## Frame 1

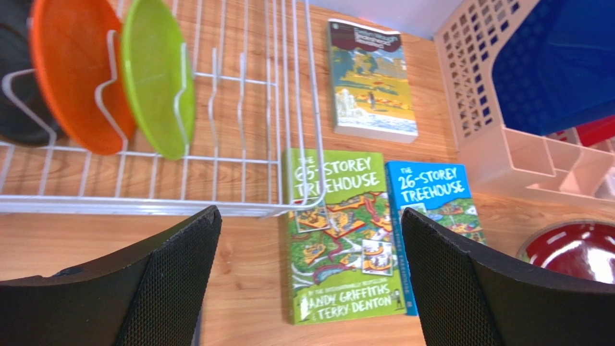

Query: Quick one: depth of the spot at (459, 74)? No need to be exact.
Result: 53 centimetres
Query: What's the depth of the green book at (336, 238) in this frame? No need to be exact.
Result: 36 centimetres
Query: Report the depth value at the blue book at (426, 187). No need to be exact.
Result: 43 centimetres
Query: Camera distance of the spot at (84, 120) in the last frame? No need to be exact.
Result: 25 centimetres
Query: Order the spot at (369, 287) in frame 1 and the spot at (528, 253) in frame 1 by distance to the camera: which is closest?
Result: the spot at (369, 287) in frame 1
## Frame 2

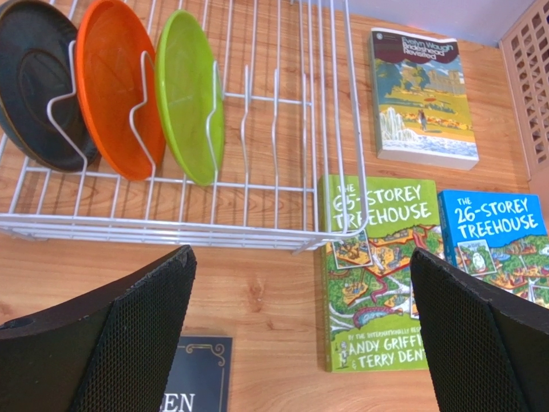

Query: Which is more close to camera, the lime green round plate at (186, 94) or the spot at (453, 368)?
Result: the spot at (453, 368)
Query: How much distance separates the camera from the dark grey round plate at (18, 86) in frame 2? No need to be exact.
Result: 30 centimetres
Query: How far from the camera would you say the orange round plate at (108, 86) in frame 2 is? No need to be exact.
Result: 30 centimetres
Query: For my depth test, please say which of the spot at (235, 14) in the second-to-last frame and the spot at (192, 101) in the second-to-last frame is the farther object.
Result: the spot at (235, 14) in the second-to-last frame
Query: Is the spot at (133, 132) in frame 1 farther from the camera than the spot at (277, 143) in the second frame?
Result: no
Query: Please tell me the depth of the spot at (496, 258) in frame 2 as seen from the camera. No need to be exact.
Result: 39 centimetres
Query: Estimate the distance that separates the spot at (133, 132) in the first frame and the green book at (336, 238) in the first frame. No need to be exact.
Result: 25 centimetres
